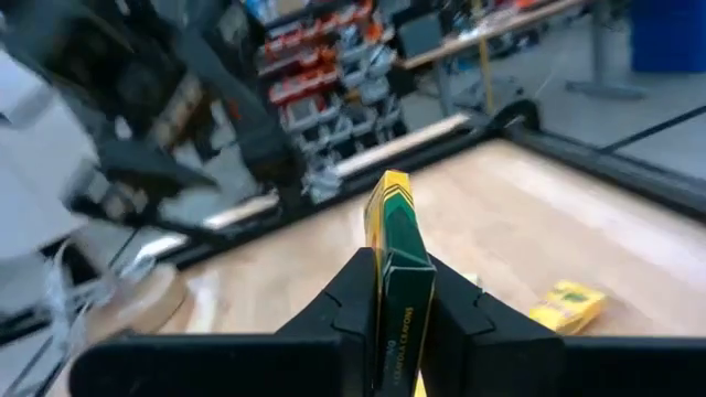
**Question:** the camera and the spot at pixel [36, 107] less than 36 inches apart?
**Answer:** Yep

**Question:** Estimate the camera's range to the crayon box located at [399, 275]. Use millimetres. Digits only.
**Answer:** 74

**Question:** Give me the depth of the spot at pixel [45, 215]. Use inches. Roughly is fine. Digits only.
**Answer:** 15

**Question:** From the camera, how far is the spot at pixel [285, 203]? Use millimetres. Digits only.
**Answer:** 600

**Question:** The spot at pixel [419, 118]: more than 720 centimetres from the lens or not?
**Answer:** Nope

